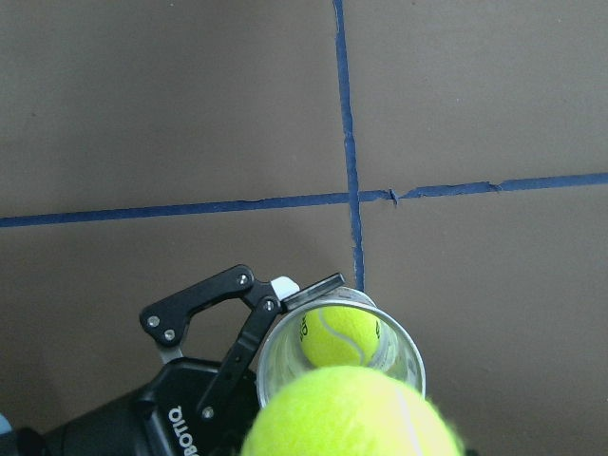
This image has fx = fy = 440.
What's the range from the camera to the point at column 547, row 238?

15.6 in.

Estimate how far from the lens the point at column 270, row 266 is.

16.4 in.

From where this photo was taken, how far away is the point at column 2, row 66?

18.2 in.

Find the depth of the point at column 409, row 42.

16.7 in.

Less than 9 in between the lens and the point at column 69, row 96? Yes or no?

No.

